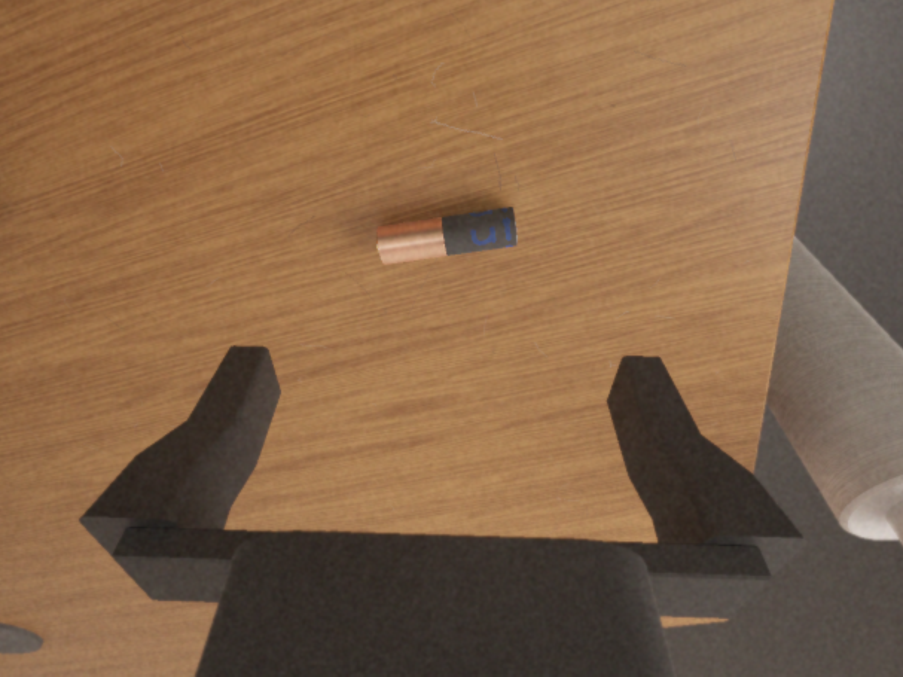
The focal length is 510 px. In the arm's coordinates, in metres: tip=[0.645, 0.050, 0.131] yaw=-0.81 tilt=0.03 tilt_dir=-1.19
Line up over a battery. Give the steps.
Battery: at (447, 235)
Spot straight below the gripper: (441, 239)
Gap right in the image ≈ 0.002 m
Gap up in the image ≈ 0.001 m
Image right, in the arm's axes = (cos(yaw), sin(yaw)) = (cos(-0.81), sin(-0.81)) = (0.689, -0.724)
Image up, in the arm's axes = (-sin(yaw), cos(yaw)) = (0.724, 0.689)
Move = gap right × image right + gap up × image up = 0.002 × (0.689, -0.724) + 0.001 × (0.724, 0.689) = (0.002, -0.001) m
New position = tip + move = (0.645, 0.050) + (0.002, -0.001) = (0.647, 0.049) m
Distance to move = √(0.002² + (-0.001)²) = 0.002 m
Already lined up (within 0.02 m)? 0.002 < 0.02, so yes
